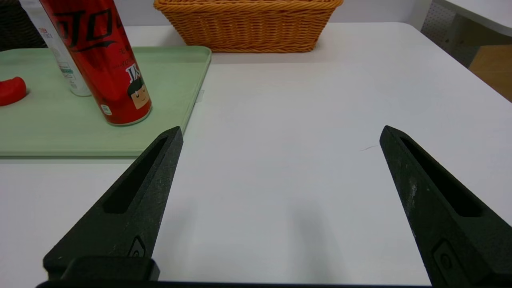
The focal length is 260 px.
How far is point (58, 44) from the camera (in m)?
0.304
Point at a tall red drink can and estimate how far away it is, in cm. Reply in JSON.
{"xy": [102, 60], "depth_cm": 24.7}
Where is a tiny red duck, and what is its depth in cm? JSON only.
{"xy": [11, 89], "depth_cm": 33.9}
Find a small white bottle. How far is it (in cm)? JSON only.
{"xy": [60, 60], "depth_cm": 31.9}
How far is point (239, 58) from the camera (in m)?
0.439
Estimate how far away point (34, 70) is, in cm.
41.7
